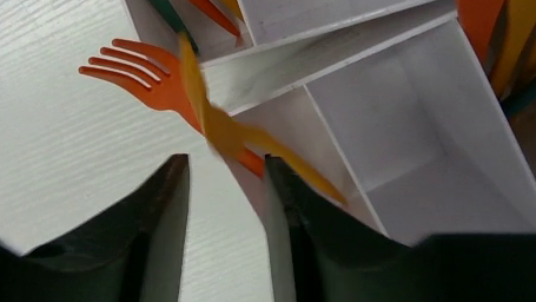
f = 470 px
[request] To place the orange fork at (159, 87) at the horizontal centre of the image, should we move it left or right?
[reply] right
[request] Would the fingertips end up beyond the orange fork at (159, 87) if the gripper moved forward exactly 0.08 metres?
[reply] yes
